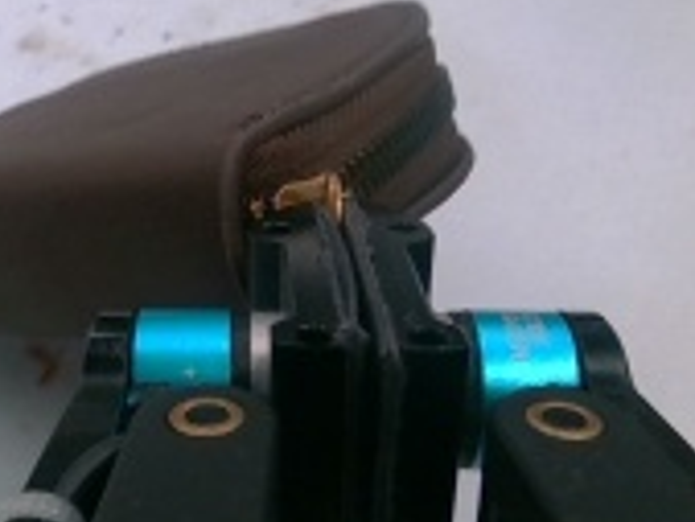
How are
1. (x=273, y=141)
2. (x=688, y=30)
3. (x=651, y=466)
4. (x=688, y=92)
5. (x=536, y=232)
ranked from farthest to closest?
(x=688, y=30)
(x=688, y=92)
(x=536, y=232)
(x=273, y=141)
(x=651, y=466)

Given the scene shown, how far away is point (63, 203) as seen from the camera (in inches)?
4.79

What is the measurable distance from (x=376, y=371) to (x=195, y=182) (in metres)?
0.037

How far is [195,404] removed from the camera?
76mm

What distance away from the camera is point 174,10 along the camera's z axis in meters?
0.272

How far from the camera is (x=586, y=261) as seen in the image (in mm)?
227

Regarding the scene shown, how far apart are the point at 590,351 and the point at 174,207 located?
0.171ft

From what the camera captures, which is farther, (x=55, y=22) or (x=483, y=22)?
(x=483, y=22)

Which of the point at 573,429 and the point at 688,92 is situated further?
the point at 688,92

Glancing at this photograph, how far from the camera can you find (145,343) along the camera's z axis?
0.088 metres

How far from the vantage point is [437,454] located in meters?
0.086

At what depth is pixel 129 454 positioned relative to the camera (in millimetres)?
69

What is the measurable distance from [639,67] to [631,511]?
0.815 ft

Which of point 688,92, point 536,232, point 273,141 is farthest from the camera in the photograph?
point 688,92

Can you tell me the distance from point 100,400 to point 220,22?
207 millimetres

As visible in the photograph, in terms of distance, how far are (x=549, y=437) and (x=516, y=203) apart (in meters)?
0.167

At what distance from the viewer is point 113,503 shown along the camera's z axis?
63 millimetres

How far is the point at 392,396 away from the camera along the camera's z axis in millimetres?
84

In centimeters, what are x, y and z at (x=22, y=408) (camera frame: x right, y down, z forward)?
(-6.4, 2.9, 17.0)

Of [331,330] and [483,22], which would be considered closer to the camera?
[331,330]

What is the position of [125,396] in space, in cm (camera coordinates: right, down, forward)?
(-2.2, 1.3, 8.6)

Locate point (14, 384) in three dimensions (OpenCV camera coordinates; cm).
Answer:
(-6.7, 2.5, 17.3)

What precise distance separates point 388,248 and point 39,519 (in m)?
0.051
